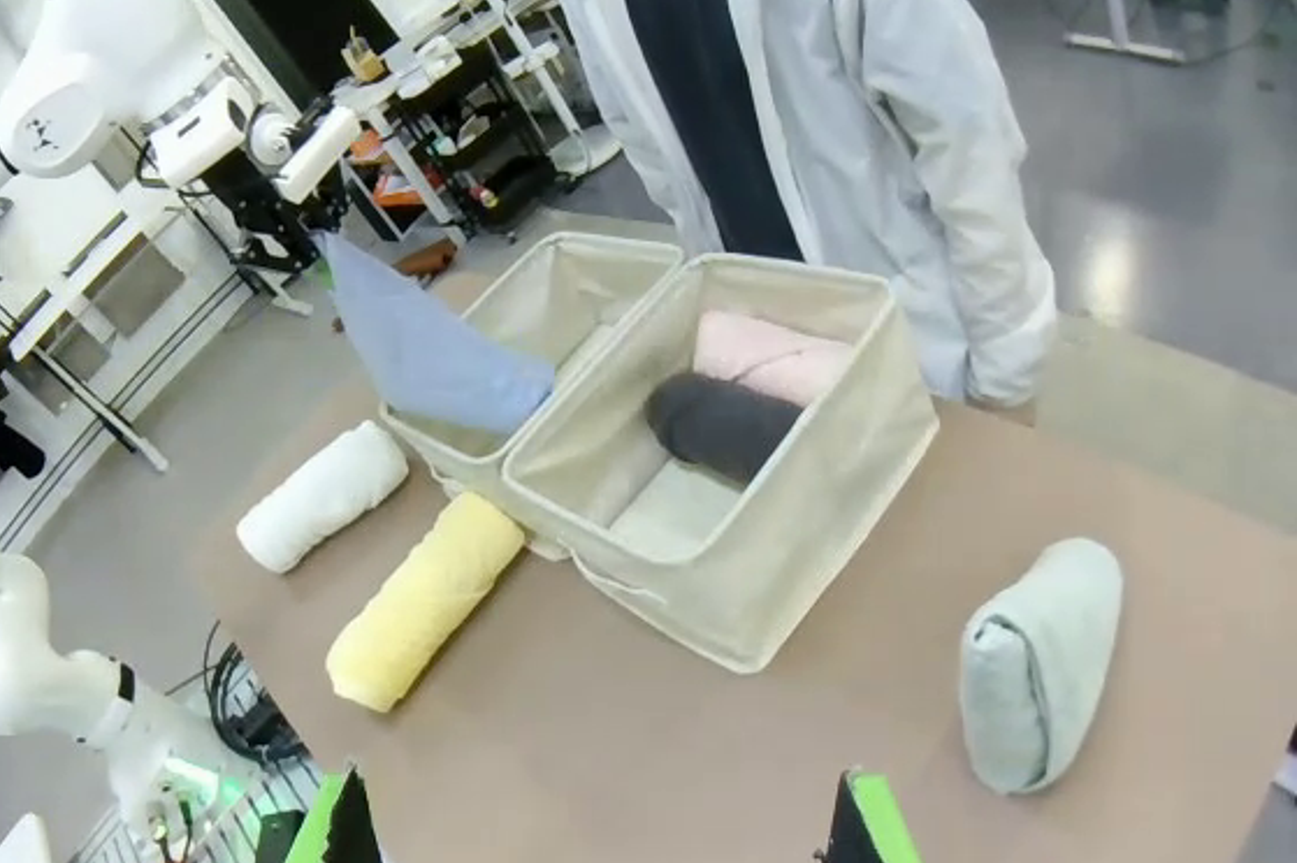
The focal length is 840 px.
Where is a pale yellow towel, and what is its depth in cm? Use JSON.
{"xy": [393, 641], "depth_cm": 72.8}
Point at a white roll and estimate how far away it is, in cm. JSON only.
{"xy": [360, 467], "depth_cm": 92.1}
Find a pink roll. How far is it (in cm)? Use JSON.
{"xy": [794, 367], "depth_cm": 66.7}
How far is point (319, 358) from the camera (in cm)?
332.2
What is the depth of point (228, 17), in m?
3.368
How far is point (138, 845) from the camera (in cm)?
100.4
